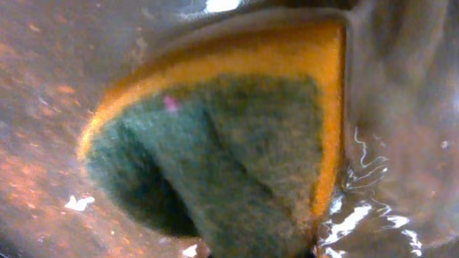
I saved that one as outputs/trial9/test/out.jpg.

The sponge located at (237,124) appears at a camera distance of 0.061 m.
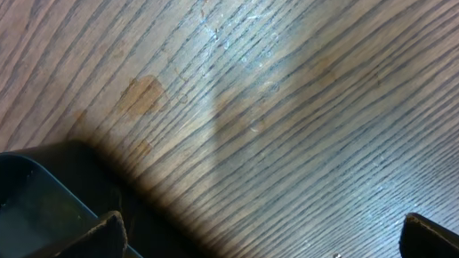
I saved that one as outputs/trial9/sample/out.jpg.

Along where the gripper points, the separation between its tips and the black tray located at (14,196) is 0.092 m.
